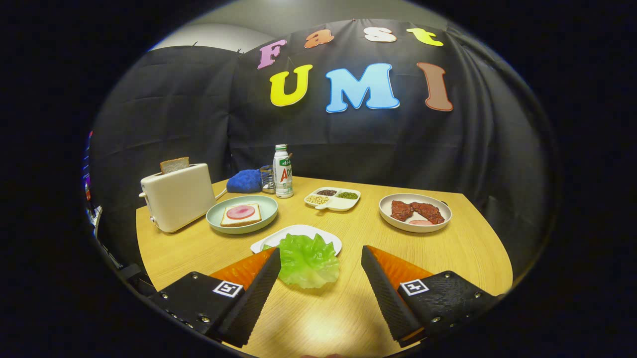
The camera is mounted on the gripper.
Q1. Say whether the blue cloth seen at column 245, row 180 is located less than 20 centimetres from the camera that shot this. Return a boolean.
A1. False

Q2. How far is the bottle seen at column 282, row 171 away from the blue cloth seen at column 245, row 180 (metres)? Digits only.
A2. 0.187

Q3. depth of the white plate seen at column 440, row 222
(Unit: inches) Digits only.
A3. 12.6

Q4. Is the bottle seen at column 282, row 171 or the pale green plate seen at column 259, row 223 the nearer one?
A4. pale green plate

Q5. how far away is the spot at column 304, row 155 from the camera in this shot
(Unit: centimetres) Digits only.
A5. 86.6

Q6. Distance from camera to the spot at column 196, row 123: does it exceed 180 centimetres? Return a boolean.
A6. False

